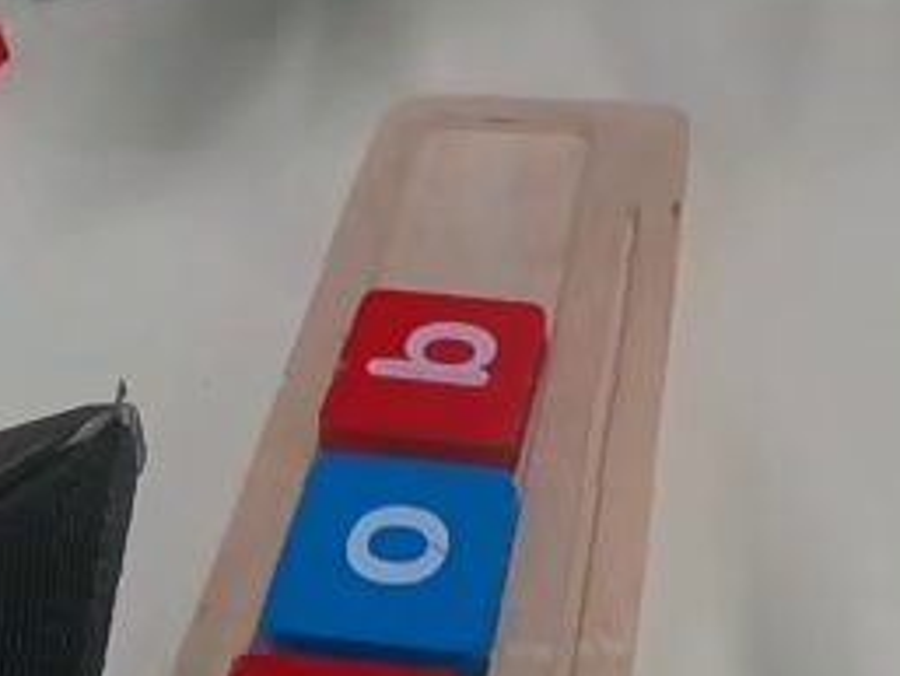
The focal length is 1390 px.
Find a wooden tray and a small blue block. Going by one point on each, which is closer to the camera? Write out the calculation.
Wooden tray: pixel (544, 204), depth ≈ 24.9 cm
Small blue block: pixel (397, 548), depth ≈ 18.7 cm
Compare the depths: 18.7 < 24.9
Answer: small blue block
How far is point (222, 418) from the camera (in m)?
0.222
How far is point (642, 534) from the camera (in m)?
0.195
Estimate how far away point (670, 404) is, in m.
0.218
